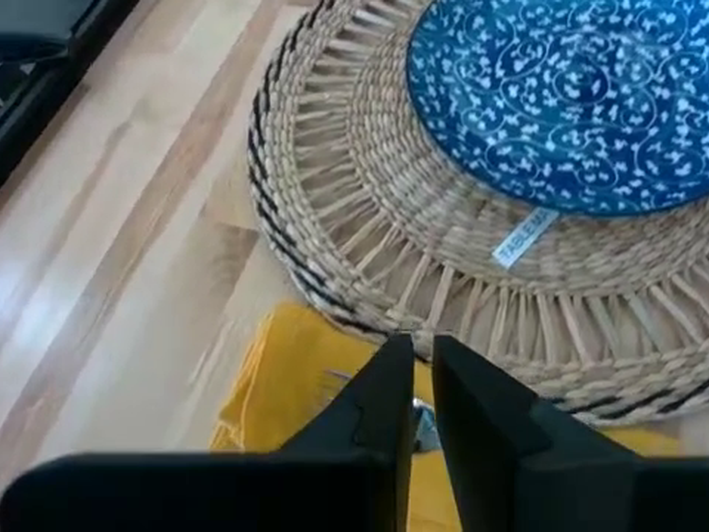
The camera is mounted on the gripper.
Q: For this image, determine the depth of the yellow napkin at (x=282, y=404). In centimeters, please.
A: 22.0 centimeters
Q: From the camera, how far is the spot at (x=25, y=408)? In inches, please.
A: 10.7 inches
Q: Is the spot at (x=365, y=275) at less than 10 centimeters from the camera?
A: no
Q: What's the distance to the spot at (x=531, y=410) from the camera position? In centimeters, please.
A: 6.8 centimeters
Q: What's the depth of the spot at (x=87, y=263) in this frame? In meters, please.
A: 0.303 meters
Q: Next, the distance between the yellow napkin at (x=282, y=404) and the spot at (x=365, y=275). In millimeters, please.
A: 82 millimeters
